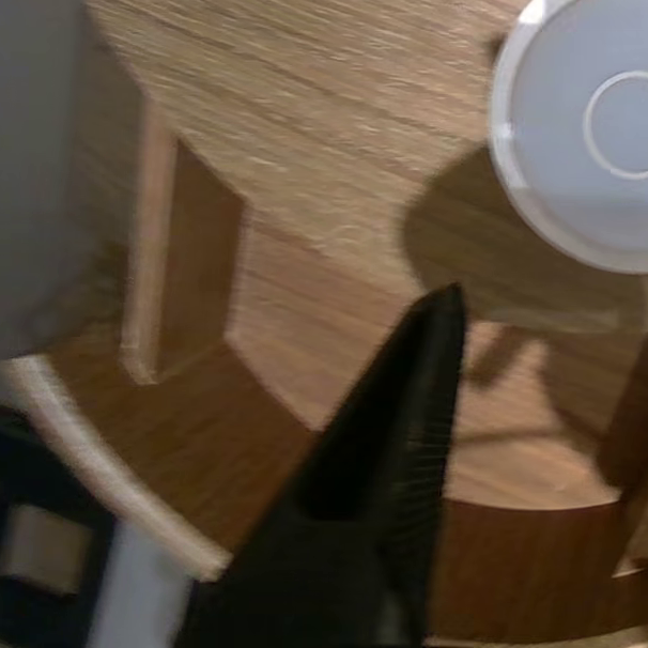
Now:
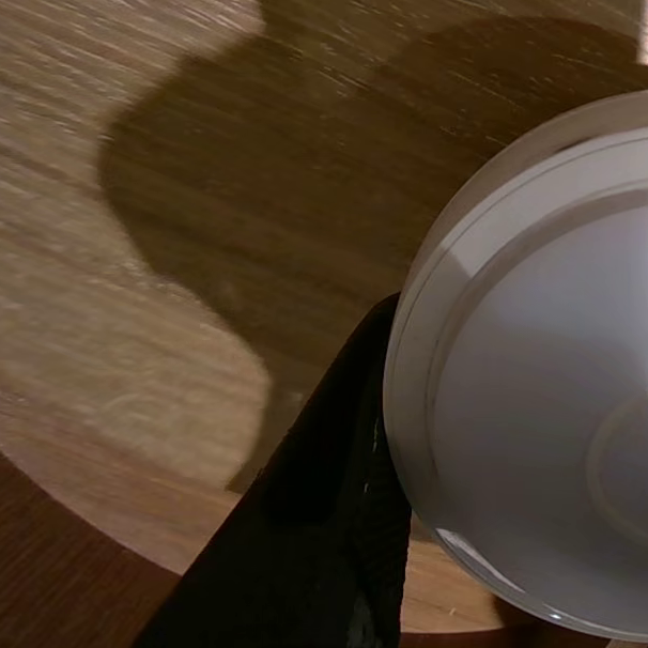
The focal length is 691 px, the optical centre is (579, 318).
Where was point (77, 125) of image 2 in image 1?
[325, 53]
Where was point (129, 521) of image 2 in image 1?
[318, 418]
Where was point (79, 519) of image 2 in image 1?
[284, 416]
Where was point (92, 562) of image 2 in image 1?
[294, 446]
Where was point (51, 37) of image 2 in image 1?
[312, 5]
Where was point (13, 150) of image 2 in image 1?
[289, 71]
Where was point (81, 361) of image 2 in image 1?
[316, 202]
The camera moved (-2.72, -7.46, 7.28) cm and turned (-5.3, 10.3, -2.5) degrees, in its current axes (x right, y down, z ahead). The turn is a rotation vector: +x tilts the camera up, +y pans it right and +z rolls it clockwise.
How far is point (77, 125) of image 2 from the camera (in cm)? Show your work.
In image 1: (325, 53)
Lens distortion: too large to triangulate
Depth ≈ 12.0 cm
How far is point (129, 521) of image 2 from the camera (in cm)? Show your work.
In image 1: (318, 418)
Lens distortion: small
Corrected for the turn = (318, 418) rotated by (5.3, -10.3, 2.5) degrees = (164, 344)
Disparity in y = 344 - 521 = -177 px
Pixels from centre = 344 - 318 = 26 px
Depth = (focal length * move down - pixels from centre * move ahead) / disparity = (691 * (-7.46) - 26 * 7.28) / (-177) = (-5154.86 - 189.28) / (-177) = -5344.14 / (-177) = 30.2 cm
